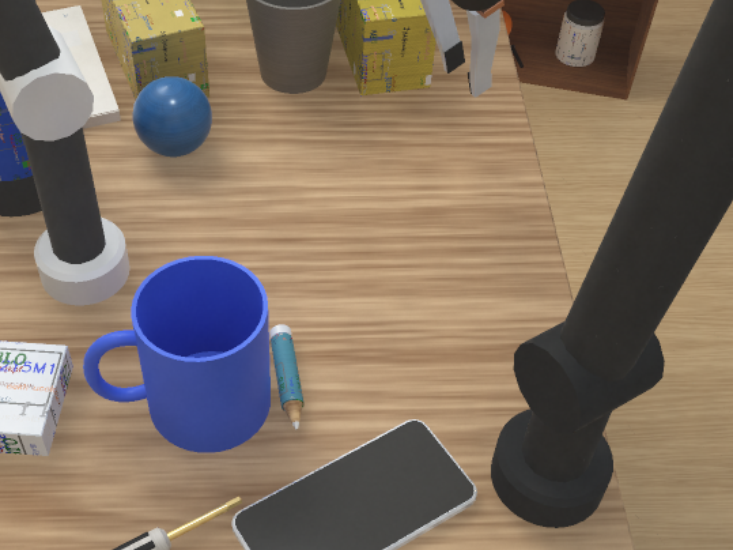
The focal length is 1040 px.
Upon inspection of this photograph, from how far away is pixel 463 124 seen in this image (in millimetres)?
936

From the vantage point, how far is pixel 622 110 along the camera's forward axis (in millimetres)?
2119

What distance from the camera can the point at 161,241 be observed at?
826mm

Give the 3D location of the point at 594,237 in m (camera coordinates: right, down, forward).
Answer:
(0.407, -0.066, 1.886)

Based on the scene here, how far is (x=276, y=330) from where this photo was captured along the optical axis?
755 mm

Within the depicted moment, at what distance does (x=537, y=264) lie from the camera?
0.831 metres

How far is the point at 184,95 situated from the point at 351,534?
0.388m

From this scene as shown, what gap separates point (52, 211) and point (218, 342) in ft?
0.487

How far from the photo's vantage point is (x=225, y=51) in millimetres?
989

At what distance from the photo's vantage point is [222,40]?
100.0 cm

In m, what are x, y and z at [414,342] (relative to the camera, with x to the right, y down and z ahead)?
(0.035, 0.050, 0.774)

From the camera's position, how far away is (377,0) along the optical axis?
2.995 ft

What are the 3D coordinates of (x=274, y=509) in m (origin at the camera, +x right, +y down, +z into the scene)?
(-0.060, 0.151, 0.668)

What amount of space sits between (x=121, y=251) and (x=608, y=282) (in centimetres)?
39.5

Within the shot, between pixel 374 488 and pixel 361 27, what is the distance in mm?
422

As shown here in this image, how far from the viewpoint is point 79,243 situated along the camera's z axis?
745 mm
